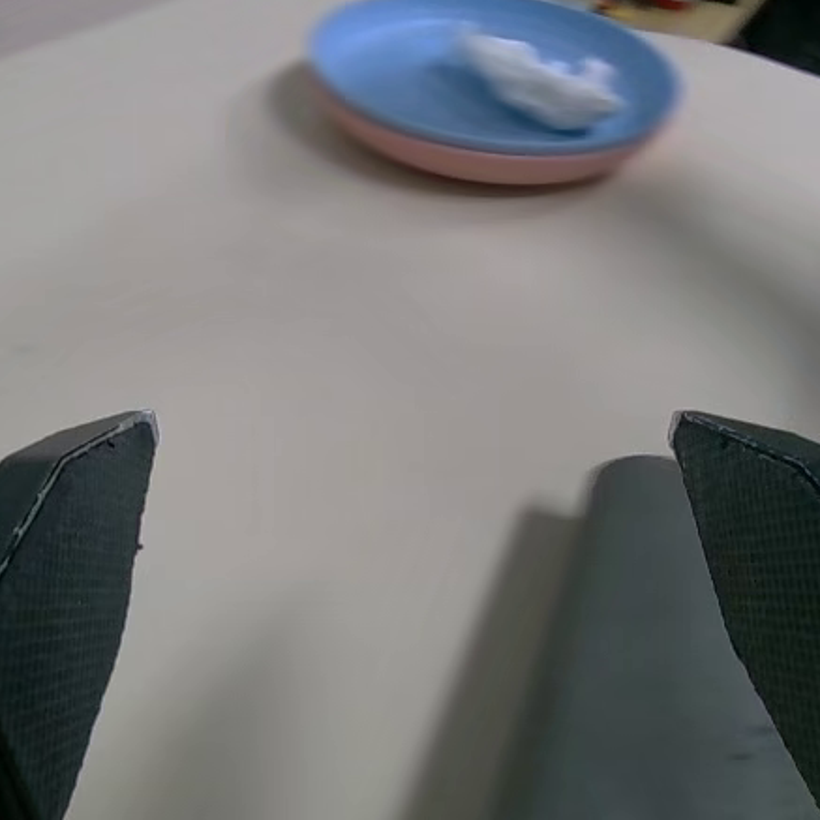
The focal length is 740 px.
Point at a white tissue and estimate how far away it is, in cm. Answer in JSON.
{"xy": [567, 98], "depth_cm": 36.4}
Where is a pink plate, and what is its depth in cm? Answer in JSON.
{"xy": [434, 158], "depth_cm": 32.9}
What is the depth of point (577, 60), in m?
0.427
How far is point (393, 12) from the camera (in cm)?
44.4
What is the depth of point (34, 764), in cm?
6.4
